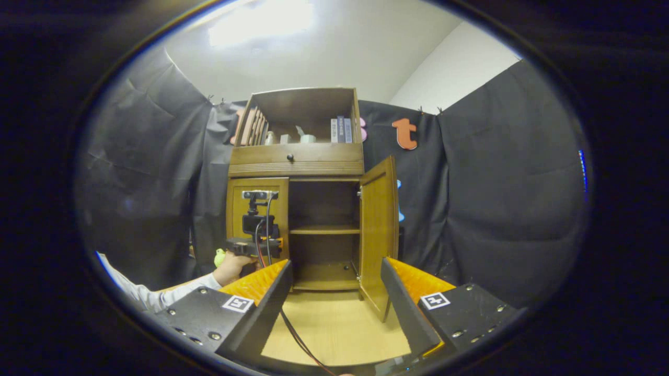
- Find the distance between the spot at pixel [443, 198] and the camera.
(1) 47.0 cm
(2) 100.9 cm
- (2)
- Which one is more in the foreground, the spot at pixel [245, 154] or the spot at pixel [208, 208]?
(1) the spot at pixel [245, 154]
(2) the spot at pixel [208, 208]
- (1)
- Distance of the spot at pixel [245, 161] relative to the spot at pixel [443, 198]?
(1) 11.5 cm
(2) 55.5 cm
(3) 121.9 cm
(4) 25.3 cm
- (3)
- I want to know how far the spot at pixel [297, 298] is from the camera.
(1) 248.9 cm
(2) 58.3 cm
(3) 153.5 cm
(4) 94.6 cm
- (2)
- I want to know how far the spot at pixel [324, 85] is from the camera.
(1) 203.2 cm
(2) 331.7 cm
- (1)
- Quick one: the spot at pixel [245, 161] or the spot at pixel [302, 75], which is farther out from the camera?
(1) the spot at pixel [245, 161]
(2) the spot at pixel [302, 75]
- (2)
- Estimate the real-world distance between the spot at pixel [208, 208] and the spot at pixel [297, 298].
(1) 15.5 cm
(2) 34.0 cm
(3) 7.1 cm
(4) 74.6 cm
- (4)
